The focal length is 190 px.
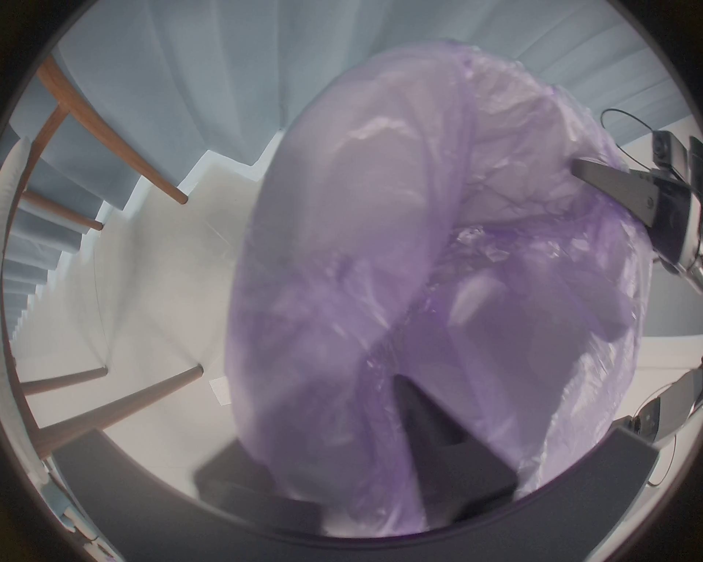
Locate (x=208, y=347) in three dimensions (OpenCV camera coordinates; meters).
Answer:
(-0.329, 0.153, 0.356)

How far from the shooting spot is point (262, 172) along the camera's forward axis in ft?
1.388

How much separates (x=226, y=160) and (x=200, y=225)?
18.7 centimetres

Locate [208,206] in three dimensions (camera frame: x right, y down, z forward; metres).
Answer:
(-0.351, -0.181, 0.376)

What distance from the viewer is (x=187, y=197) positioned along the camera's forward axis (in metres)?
0.360

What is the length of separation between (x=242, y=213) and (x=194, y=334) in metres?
0.306

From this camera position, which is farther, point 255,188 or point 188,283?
point 255,188

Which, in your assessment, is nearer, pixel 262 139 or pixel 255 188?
pixel 262 139

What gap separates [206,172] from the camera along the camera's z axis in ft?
1.233

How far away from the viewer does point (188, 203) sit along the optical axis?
1.190 ft

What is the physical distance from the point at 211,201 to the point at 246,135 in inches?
7.44

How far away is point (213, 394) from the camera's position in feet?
1.132

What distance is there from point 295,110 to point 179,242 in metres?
0.413

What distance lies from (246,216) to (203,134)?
0.759 feet

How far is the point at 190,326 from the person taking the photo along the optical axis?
1.144ft

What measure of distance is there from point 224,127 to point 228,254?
0.271 m

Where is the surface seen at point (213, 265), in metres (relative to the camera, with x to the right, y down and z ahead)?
(-0.316, -0.035, 0.374)

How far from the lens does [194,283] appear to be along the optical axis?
0.360 m

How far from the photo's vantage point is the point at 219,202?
1.260 feet

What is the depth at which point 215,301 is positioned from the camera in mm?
370
